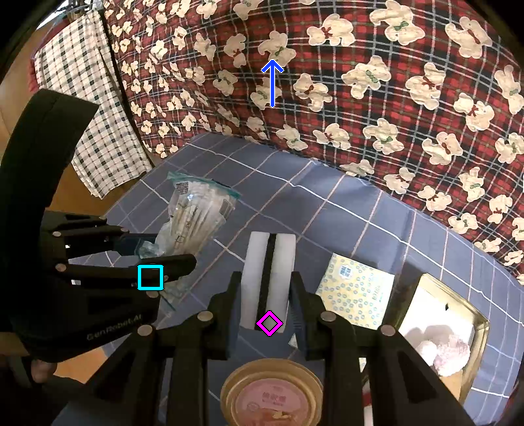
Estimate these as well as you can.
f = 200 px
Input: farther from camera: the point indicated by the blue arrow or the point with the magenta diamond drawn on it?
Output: the point indicated by the blue arrow
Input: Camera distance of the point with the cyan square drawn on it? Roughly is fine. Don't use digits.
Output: one hundred three millimetres
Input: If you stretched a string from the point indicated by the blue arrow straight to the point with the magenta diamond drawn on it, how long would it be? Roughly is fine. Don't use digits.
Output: three hundred eighty-four millimetres
